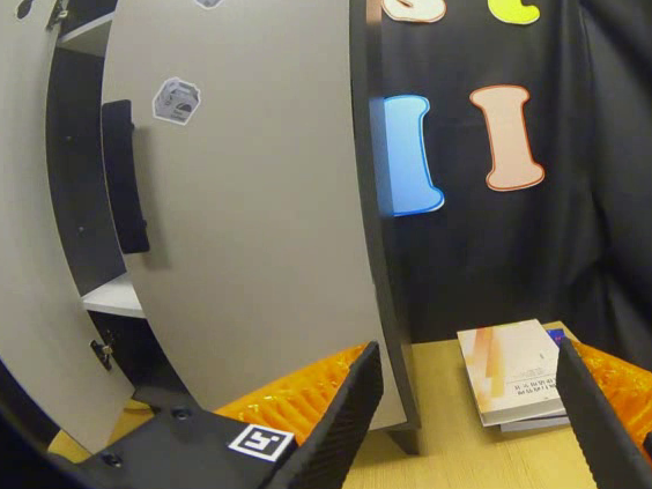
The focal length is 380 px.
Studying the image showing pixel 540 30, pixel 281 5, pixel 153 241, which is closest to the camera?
pixel 281 5

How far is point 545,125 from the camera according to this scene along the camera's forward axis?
0.807 meters

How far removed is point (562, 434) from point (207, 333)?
0.577m

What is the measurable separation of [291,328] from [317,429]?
0.948 ft

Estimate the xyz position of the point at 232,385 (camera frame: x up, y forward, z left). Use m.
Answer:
(-0.193, 0.415, 0.129)

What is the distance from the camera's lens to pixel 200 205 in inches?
13.54

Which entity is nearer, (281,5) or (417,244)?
(281,5)

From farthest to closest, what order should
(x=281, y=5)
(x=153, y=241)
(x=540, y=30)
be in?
(x=540, y=30) → (x=153, y=241) → (x=281, y=5)

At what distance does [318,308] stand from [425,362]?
1.745 ft

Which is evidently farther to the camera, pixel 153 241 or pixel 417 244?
pixel 417 244

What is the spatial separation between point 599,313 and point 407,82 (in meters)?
0.933

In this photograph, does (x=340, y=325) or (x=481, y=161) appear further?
(x=481, y=161)

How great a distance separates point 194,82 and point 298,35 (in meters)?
0.111

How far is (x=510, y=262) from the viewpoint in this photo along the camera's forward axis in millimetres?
882

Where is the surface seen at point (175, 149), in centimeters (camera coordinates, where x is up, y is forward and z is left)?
(9.2, 32.9, 15.4)

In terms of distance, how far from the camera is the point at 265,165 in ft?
1.079

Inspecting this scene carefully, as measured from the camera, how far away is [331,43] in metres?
0.291

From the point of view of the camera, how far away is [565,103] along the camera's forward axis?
78.3cm

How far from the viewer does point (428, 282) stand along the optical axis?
2.912 ft

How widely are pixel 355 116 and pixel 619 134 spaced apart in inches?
32.41

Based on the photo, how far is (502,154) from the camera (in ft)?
2.694

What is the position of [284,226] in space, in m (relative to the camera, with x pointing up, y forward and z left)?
(0.018, 0.346, 0.039)

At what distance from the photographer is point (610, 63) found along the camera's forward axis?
25.02 inches
